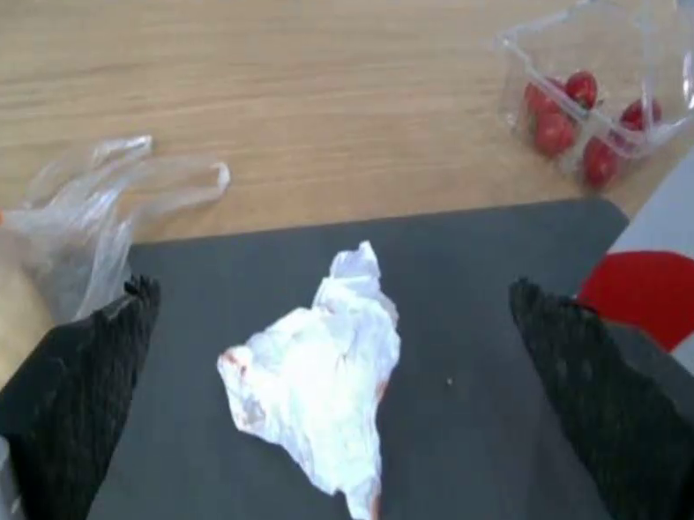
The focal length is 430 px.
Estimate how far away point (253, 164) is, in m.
0.288
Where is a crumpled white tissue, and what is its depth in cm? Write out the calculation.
Pixel: (316, 377)
Edges: (217, 362), (386, 384)
Span in pixels = sqrt((386 - 217)**2 + (384 - 362)**2) = 170 px
Physical span ~ 6.7 cm
Depth = focal length * physical span / span in pixels = 430 * 6.7 / 170 = 16.9 cm
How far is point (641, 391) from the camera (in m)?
0.080
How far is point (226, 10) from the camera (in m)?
0.397
